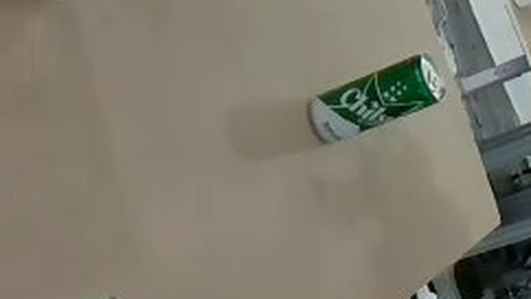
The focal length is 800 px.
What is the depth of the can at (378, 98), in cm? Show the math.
Actual size ~ 14.0 cm
Opposite edges: (312, 124), (437, 75)
Apparent size = sqrt((437 - 312)**2 + (124 - 75)**2) = 134 px
Distance = focal length * actual size / apparent size = 800 * 14.0 / 134 = 83.6 cm
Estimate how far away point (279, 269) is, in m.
0.666
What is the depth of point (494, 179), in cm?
302.5
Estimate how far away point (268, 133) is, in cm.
73.2
